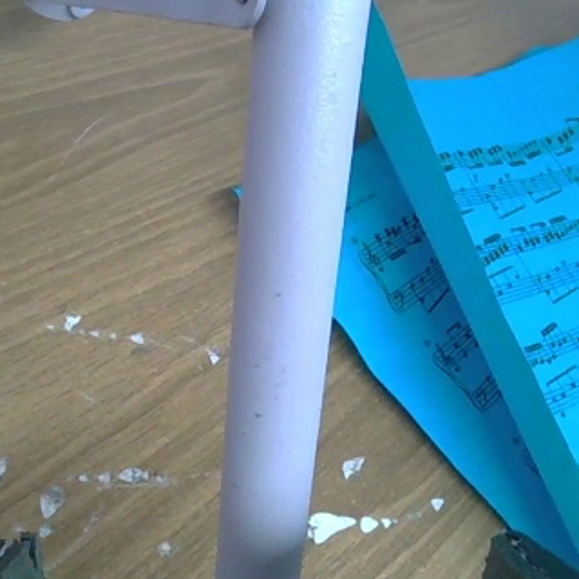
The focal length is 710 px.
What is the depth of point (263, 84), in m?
0.077
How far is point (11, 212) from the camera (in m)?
0.201
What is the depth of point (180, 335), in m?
0.198
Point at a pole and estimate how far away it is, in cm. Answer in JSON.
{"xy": [312, 29], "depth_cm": 7.3}
